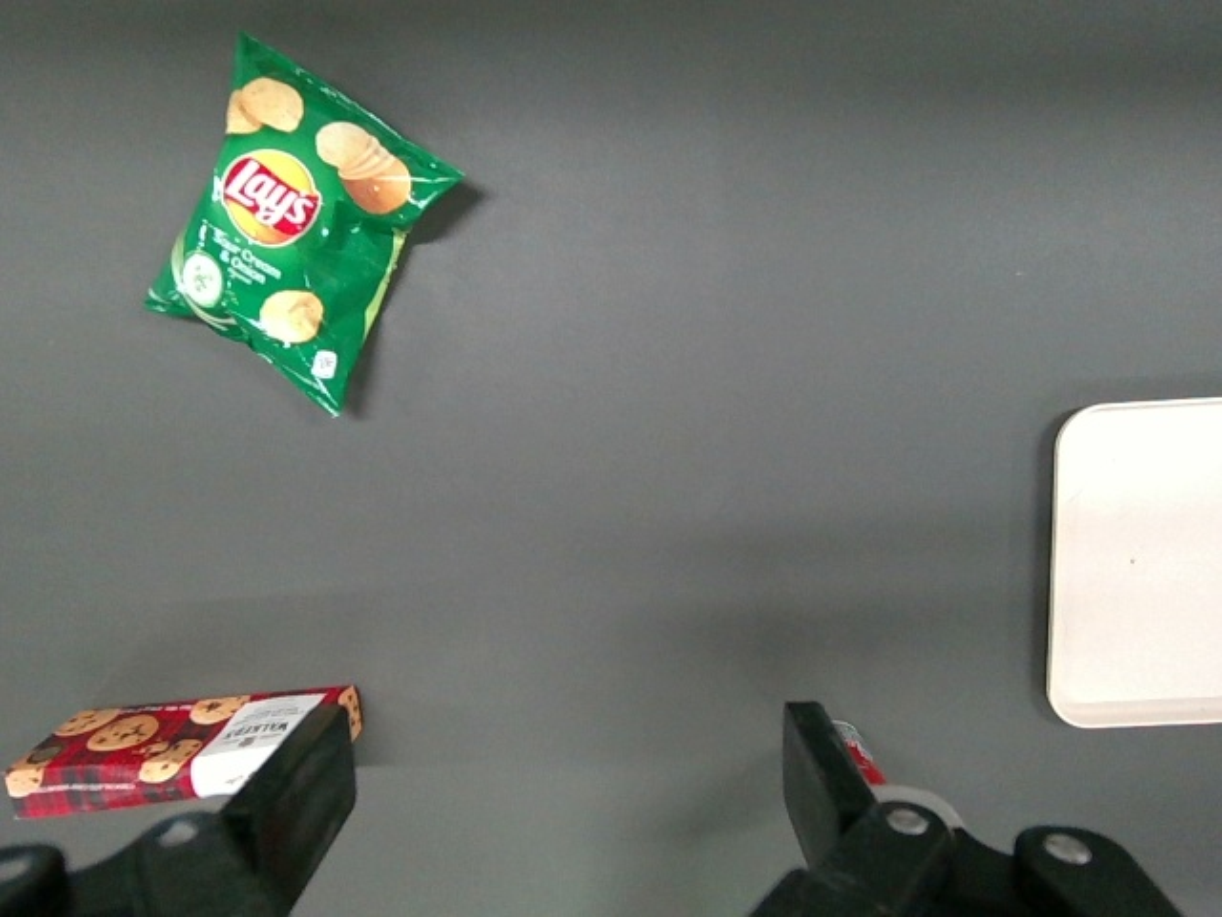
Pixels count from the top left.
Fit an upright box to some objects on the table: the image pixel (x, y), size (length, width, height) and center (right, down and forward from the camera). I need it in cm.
1. green chip bag: [293, 245], [19.6, 15.8, 8.0], [-22.1, -15.9, 52.7] cm

